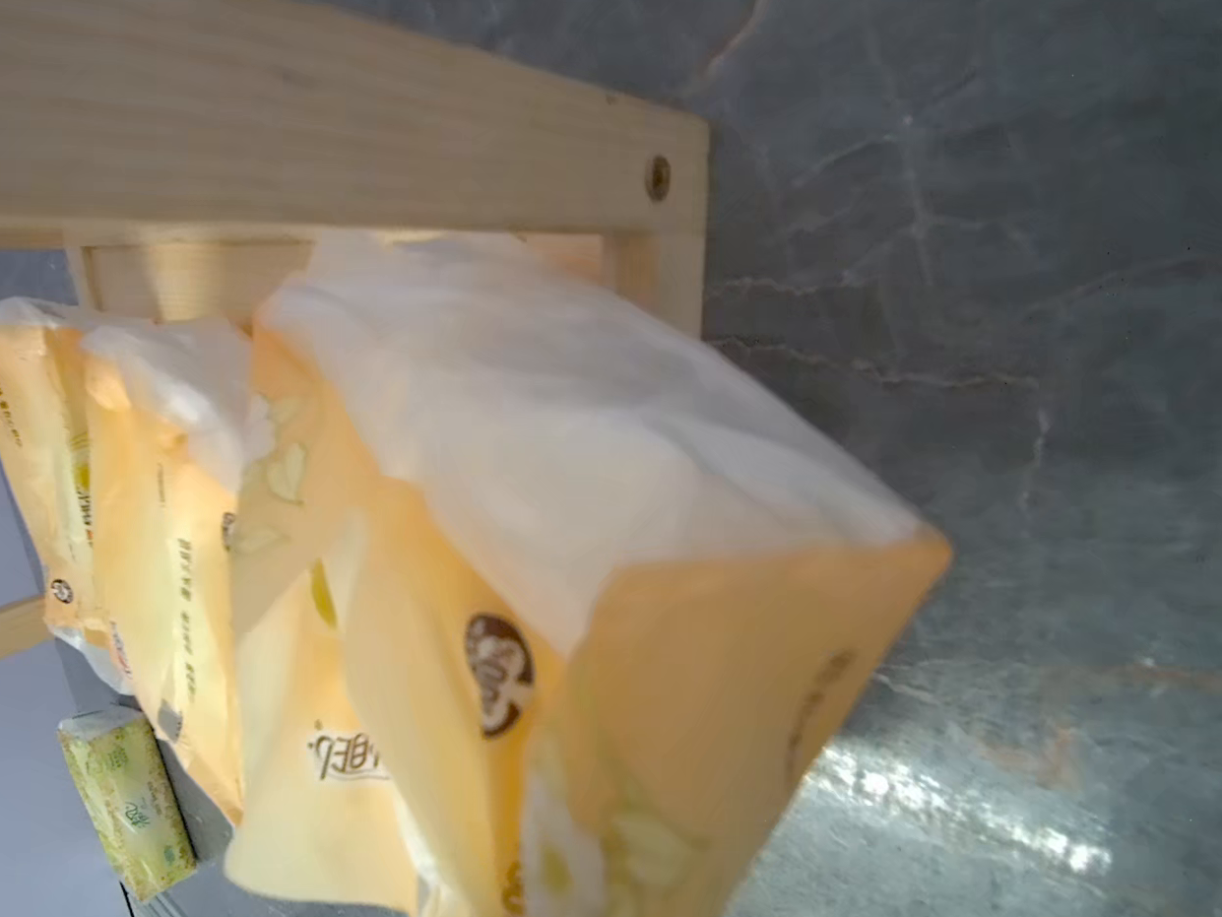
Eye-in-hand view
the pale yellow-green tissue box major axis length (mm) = 133
